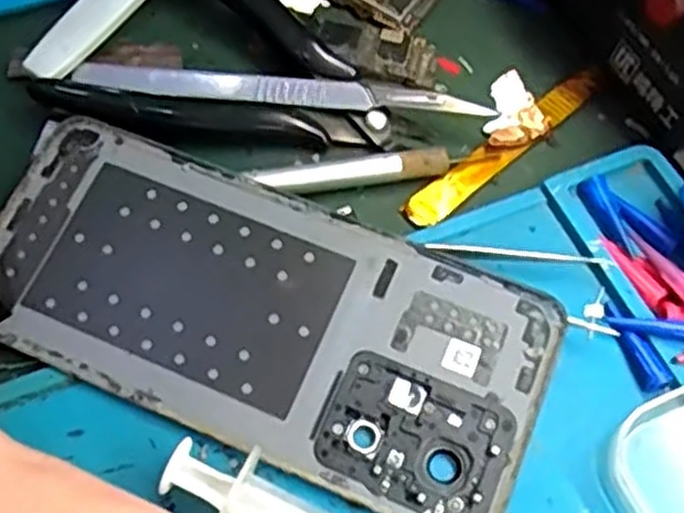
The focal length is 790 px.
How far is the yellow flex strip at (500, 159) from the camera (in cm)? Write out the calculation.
Edges: (409, 221), (599, 76)
Actual span ≈ 7.6 cm
Span in the image = √((599 − 409)² + (221 − 76)²) = 239 px
Depth = focal length × actual span / span in the image = 790 × 7.6 / 239 = 25.1 cm
